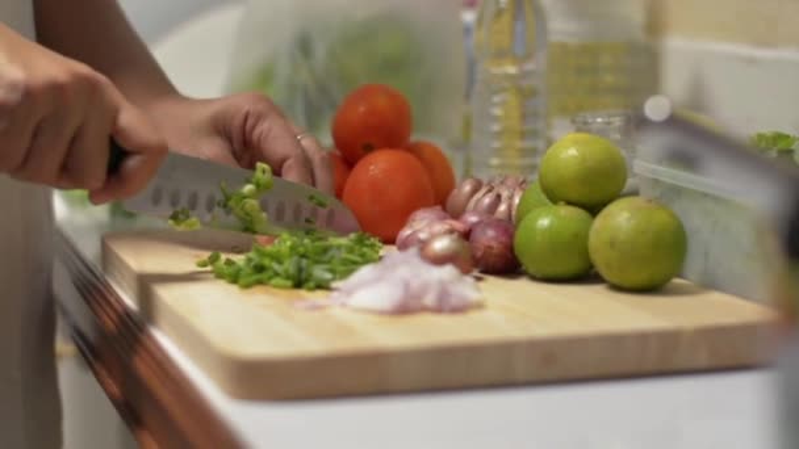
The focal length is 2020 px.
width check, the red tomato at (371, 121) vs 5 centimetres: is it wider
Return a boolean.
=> true
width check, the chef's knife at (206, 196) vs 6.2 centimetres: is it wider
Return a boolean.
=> false
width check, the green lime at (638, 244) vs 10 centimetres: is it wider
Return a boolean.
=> false
